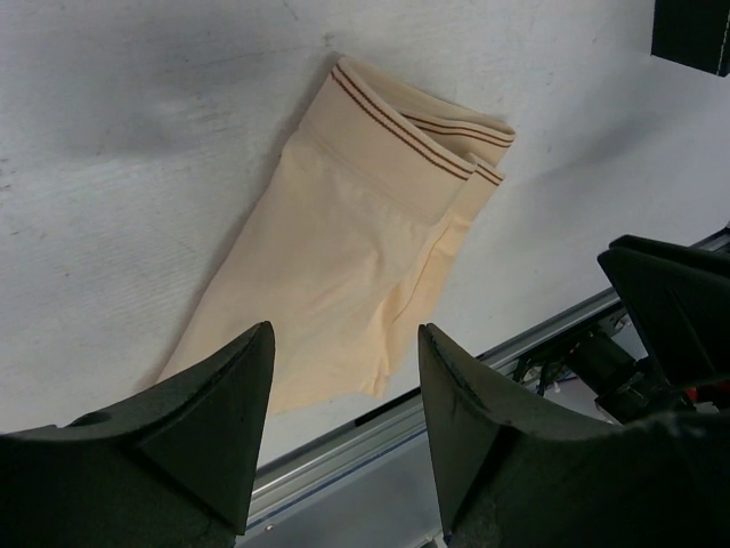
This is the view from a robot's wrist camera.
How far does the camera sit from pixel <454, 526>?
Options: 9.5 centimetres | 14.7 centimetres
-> 9.5 centimetres
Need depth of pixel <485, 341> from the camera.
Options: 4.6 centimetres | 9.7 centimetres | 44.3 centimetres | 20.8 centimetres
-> 44.3 centimetres
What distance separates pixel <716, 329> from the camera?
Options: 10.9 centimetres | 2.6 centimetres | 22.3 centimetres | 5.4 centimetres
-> 22.3 centimetres
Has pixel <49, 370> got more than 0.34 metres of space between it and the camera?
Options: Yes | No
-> No
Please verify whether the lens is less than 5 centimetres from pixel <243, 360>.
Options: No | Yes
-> No
